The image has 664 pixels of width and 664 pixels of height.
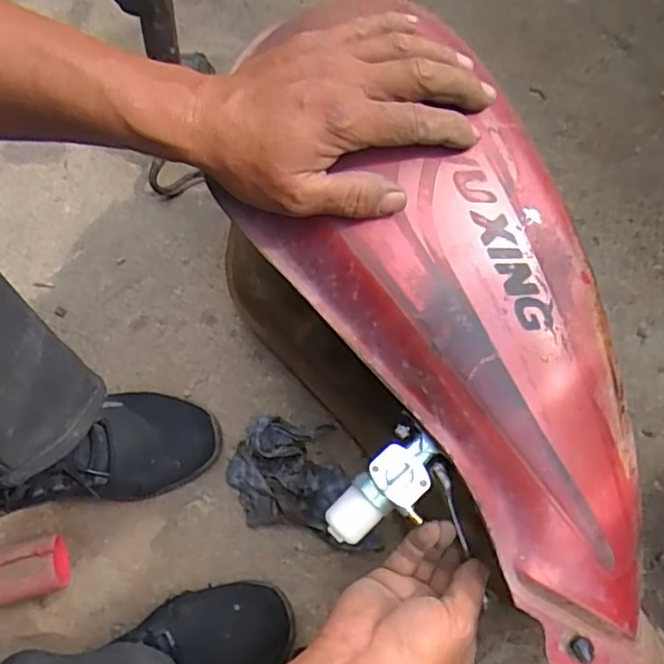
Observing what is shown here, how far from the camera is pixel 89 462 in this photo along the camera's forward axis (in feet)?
1.723

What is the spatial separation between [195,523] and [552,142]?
683 millimetres

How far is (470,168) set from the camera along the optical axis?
1.261 feet

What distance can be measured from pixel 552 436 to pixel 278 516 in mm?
301

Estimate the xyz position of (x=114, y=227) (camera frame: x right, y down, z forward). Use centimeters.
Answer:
(-26.5, -12.6, 73.1)

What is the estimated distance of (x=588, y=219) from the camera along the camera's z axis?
0.781 metres

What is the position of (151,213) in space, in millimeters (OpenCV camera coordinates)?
(-224, -145, 746)

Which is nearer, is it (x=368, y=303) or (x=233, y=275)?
(x=368, y=303)

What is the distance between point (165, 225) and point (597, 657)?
24.62 inches

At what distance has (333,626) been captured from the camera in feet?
1.174

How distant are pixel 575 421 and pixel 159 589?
0.410 m

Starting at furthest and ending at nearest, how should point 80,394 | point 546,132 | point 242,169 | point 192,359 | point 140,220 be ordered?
point 546,132, point 140,220, point 192,359, point 80,394, point 242,169

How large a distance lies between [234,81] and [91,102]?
81 millimetres

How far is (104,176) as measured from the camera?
0.762m

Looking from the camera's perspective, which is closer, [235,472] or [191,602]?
[191,602]

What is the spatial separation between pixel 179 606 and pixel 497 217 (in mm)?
401

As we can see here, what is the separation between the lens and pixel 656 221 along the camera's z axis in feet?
2.526

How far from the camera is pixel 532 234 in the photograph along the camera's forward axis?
1.264ft

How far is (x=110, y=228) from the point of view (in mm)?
729

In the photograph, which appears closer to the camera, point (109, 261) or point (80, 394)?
point (80, 394)

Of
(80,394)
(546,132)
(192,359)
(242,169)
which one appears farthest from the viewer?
(546,132)

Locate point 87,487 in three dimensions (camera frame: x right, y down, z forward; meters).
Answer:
(-0.222, 0.141, 0.525)

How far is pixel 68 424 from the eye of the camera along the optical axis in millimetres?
474
